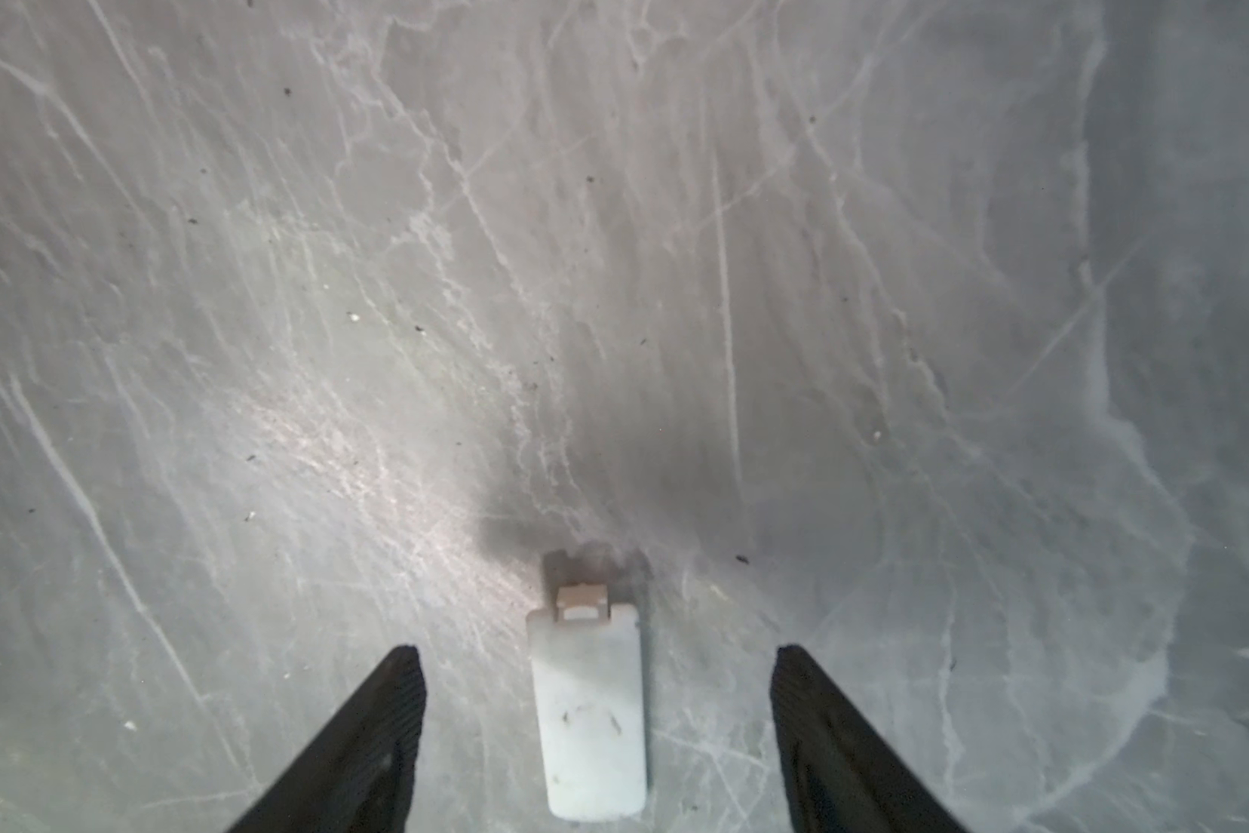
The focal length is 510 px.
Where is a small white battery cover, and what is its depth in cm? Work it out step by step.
Pixel: (587, 727)
Edge pixels: (536, 708), (644, 698)
Span in the image = sqrt((644 - 536)**2 + (708 - 698)**2) = 108 px
True span ~ 2.5 cm
Distance = focal length * true span / span in the image = 510 * 2.5 / 108 = 11.8 cm
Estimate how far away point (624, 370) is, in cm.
10.9
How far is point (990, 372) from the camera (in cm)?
10.7
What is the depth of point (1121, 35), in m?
0.094
